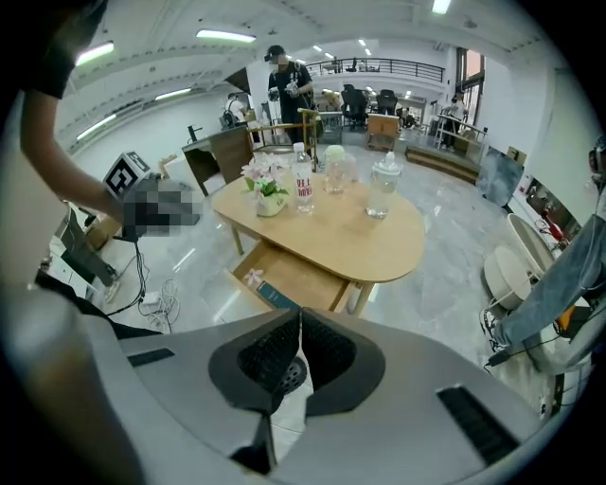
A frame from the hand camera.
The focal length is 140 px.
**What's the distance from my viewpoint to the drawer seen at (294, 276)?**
Roughly 456 mm.

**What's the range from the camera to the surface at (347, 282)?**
Roughly 412 mm.

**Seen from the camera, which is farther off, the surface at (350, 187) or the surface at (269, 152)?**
The surface at (269, 152).

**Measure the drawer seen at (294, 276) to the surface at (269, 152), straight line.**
Roughly 1324 mm.

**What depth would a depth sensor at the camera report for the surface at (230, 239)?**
Roughly 1122 mm.

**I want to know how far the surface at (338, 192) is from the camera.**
Roughly 562 mm.

